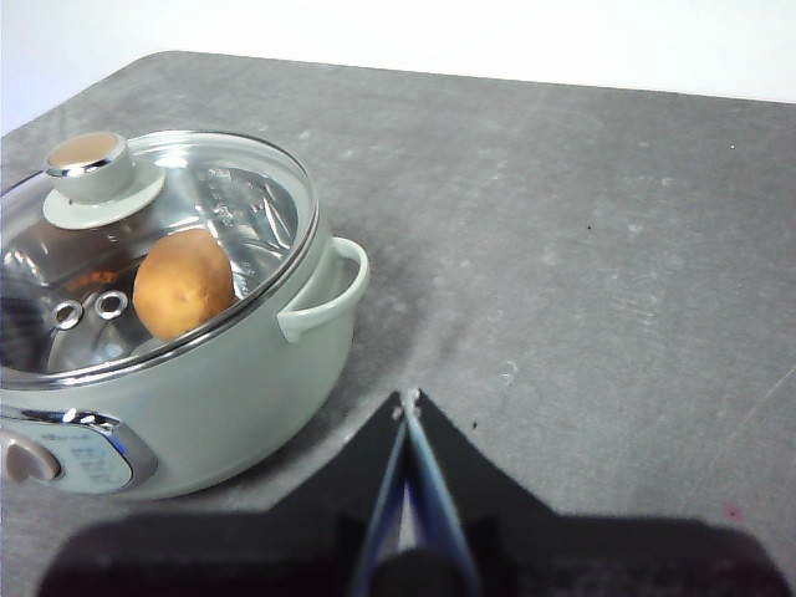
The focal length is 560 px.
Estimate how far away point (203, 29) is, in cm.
90.7
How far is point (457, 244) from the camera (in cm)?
52.4
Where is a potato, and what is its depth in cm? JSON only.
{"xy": [184, 281], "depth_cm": 36.9}
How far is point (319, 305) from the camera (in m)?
0.333
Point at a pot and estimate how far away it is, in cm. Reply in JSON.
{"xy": [188, 374], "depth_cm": 28.9}
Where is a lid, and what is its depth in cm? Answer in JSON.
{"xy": [107, 197], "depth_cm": 31.8}
